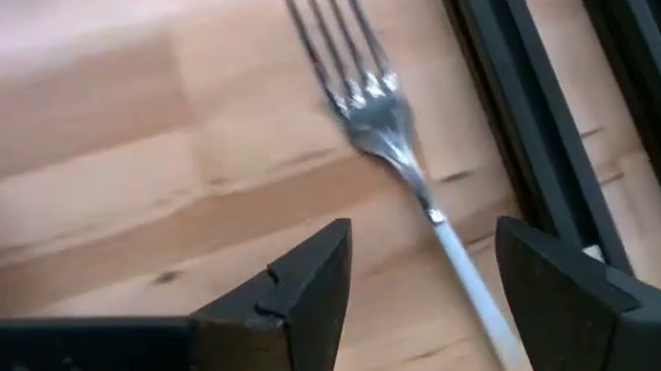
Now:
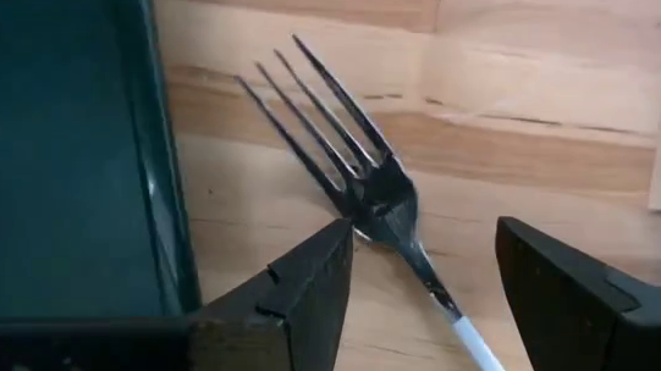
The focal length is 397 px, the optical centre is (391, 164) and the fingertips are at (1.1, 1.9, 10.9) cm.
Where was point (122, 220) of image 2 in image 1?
out of view
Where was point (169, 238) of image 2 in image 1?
out of view
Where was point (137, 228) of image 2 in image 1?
out of view
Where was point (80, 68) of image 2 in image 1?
out of view
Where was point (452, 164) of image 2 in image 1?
[256, 226]
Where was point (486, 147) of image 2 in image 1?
[281, 196]
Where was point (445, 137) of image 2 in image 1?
[241, 206]
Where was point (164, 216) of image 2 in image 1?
out of view
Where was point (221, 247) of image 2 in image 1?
out of view
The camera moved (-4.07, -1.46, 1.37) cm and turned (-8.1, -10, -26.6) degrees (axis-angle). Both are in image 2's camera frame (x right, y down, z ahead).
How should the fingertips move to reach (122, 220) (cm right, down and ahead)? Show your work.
Same point in image 1: out of view, so can't triangulate
Estimated depth ≈ 12.2 cm
Right of the camera ≈ -8.4 cm
Down from the camera ≈ 1.8 cm
From the fingertips = (right, down, depth) - fingertips = (-8.4, 1.8, 12.2) - (1.1, 1.9, 10.9) = (-9.5, -0.1, 1.3) cm
Between the fingers? no
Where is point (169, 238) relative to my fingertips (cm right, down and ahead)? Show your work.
Same point in image 1: out of view, so can't triangulate
Estimated depth ≈ 11.4 cm
Right of the camera = (x - centre x) · depth / focal length = (169 - 391) · 11.4 / 397 = -6.4 cm
Down from the camera = (y - centre y) · depth / focal length = (238 - 164) · 11.4 / 397 = 2.1 cm
From the fingertips = (right, down, depth) - fingertips = (-6.4, 2.1, 11.4) - (1.1, 1.9, 10.9) = (-7.5, 0.2, 0.5) cm
Between the fingers? no
